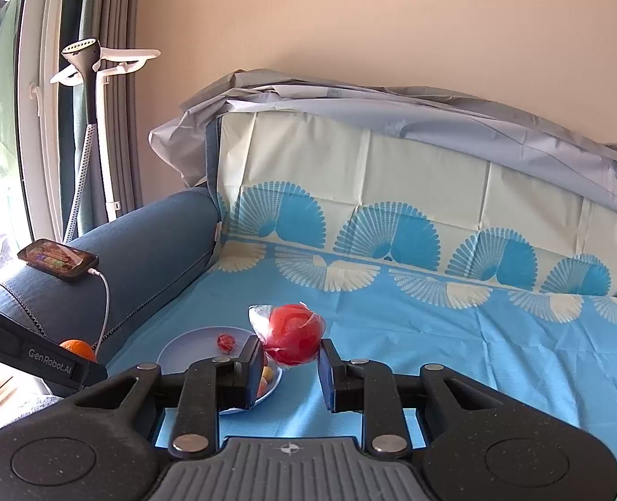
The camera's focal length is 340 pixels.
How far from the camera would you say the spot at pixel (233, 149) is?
approx. 0.882 metres

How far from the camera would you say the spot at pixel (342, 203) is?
approx. 0.847 metres

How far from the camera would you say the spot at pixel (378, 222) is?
approx. 0.839 metres

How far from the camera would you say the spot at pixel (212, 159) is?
approx. 0.896 metres

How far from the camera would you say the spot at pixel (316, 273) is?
approx. 0.828 metres

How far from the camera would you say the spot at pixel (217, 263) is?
approx. 0.858 metres

